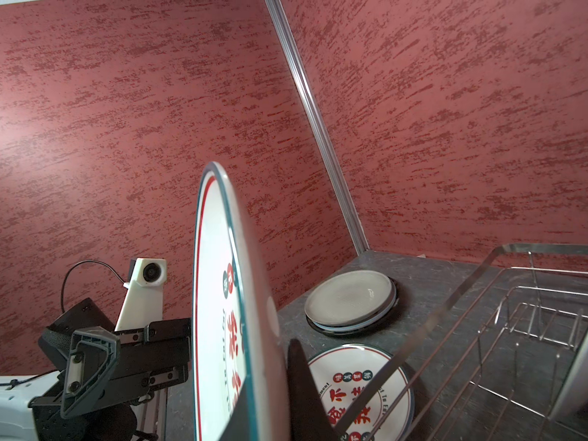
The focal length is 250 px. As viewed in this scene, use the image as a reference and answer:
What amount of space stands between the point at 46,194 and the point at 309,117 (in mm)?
769

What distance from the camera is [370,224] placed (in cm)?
88.4

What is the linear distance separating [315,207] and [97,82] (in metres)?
0.70

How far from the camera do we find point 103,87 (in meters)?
0.60

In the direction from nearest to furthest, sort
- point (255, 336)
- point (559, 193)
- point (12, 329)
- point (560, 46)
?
point (255, 336), point (560, 46), point (559, 193), point (12, 329)

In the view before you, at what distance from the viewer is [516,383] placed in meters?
0.34

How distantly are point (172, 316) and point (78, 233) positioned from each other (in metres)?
0.31

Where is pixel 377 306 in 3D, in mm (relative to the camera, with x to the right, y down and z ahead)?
(165, 160, 516)

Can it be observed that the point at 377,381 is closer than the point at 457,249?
Yes

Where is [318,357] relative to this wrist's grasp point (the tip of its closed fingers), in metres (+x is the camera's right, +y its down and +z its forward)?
(0.052, 0.190, 0.377)

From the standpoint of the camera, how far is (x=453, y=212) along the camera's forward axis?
61.7 cm

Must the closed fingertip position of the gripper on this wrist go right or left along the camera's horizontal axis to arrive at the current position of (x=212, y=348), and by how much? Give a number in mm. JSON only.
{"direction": "left", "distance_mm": 55}

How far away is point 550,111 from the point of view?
0.41m

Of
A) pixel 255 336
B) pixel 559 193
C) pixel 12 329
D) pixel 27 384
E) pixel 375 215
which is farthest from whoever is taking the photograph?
pixel 375 215

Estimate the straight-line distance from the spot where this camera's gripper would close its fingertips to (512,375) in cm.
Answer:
41.2

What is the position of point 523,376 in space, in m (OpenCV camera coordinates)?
(0.290, 0.185, 0.344)

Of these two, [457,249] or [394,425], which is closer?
[394,425]

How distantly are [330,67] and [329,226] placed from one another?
0.47 meters

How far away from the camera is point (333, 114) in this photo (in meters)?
0.81

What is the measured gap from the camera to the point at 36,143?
0.54 m

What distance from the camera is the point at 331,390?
0.42 m

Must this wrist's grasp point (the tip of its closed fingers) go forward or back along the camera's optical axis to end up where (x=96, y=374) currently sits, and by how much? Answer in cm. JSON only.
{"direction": "forward", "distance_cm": 9.8}

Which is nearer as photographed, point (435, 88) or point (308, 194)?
point (435, 88)

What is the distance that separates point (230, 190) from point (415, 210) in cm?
70.6

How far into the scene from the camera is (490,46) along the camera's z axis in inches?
17.11

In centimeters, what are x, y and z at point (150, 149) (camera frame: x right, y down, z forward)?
(-39.4, -18.2, 64.4)

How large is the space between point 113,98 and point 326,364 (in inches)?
30.45
